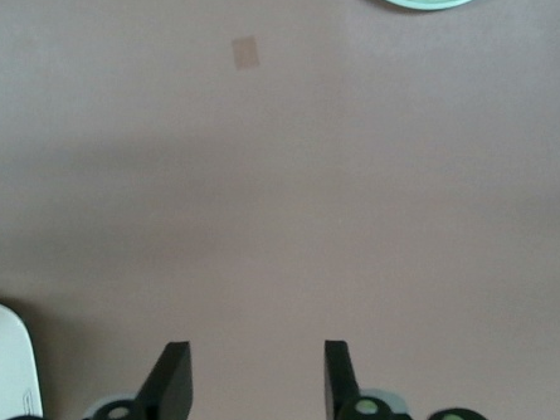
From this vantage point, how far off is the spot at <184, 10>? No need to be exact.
~48 cm
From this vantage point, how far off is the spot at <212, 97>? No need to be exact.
~50 cm
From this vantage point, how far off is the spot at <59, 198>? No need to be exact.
~53 cm
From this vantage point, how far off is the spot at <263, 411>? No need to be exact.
~59 cm
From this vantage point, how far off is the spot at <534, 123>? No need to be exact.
~49 cm
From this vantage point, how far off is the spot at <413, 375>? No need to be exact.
~57 cm
